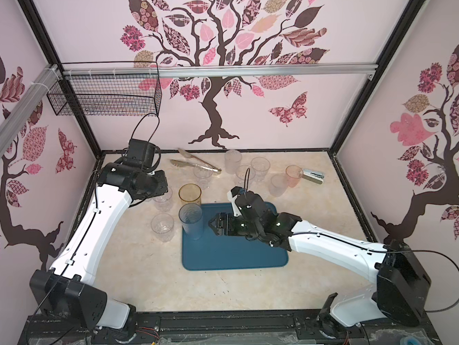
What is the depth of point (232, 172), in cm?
114.3
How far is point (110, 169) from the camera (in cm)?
51.9
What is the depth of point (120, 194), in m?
0.490
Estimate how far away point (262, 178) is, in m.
1.094
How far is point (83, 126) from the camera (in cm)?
109.9
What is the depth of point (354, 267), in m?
0.480
